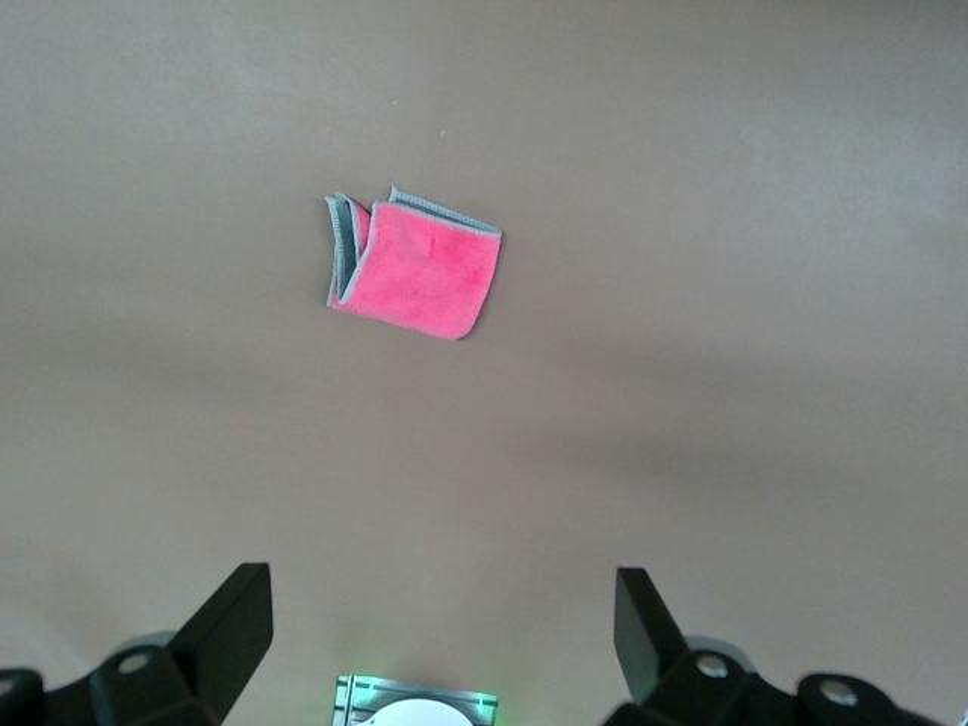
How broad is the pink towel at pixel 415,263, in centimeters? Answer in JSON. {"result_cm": 14.9}
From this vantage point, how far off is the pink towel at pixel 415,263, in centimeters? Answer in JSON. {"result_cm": 53.9}
